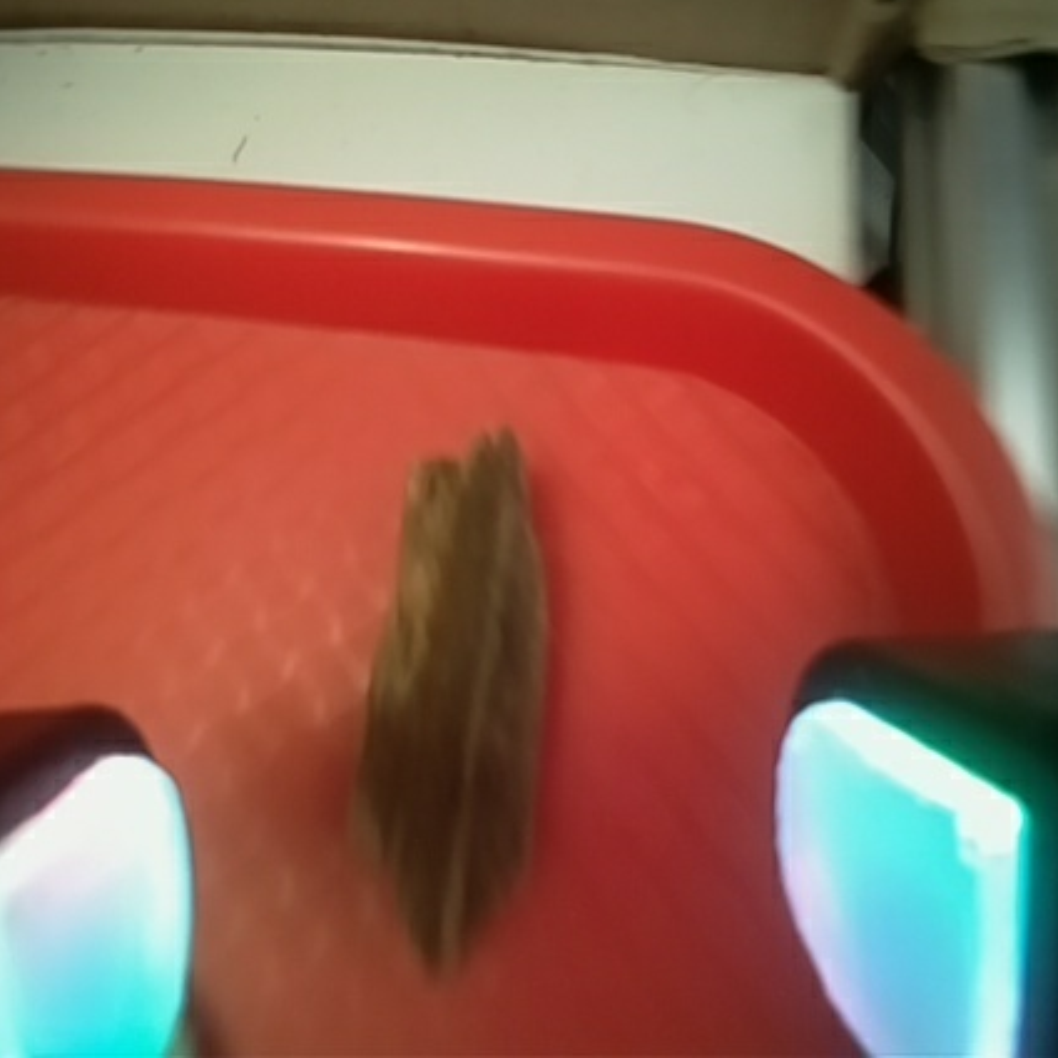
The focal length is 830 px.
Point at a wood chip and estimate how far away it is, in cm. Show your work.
Location: (446, 782)
Endpoints: (428, 963), (482, 438)
Size in the image = √((482 - 428)² + (963 - 438)²) = 528 px
True size ≈ 6.9 cm
Distance from the camera = focal length · true size / size in the image = 830 · 6.9 / 528 = 10.8 cm
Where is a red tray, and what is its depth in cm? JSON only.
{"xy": [80, 434], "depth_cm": 13.4}
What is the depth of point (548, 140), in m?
0.159
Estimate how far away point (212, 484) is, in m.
0.130
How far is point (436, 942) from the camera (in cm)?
10.1
